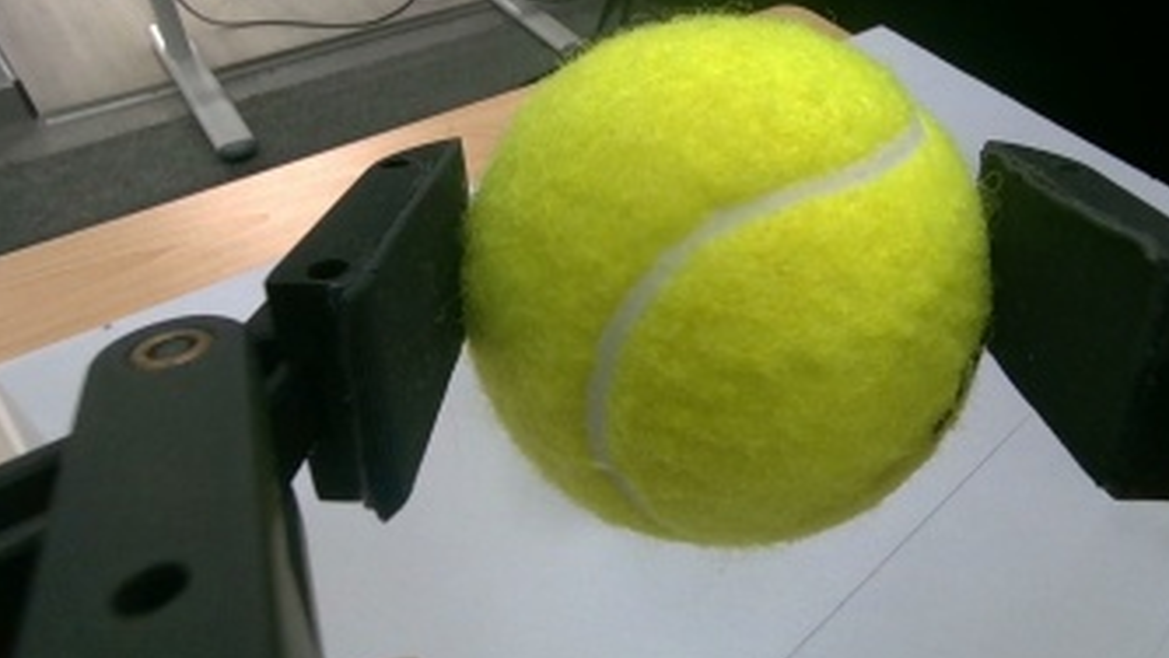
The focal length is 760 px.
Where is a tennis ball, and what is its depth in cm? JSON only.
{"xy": [729, 274], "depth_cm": 7.8}
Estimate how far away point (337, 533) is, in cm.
28.7
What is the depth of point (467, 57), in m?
1.769
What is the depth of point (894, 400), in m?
0.084
